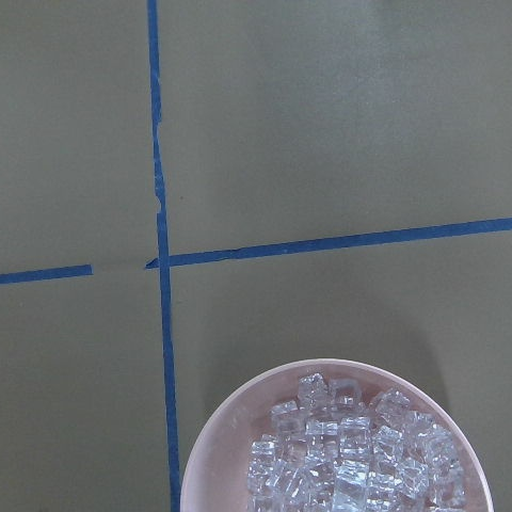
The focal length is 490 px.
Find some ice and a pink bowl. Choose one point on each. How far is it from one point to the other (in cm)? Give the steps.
Ice: at (352, 474), depth ≈ 36.0 cm
Pink bowl: at (214, 482), depth ≈ 36.3 cm
Difference across the image ≈ 10.1 cm
Depth difference = 36.3 - 36.0 = 0.3 cm
Straight-line distance = √(difference across the image² + depth difference²) = √(10.1² + 0.3²) = 10.1 cm
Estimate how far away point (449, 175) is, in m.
0.42
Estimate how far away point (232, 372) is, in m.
0.43
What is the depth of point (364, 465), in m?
0.37
